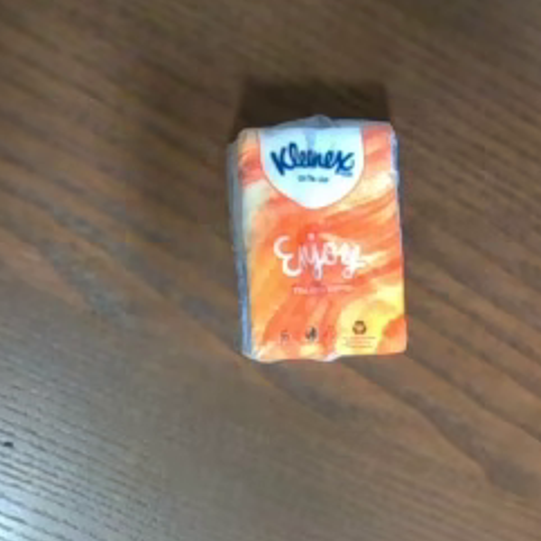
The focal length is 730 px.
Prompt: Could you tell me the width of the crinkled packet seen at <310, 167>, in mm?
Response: 54mm wide.

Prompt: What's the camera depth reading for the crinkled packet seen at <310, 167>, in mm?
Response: Its depth is about 231mm.

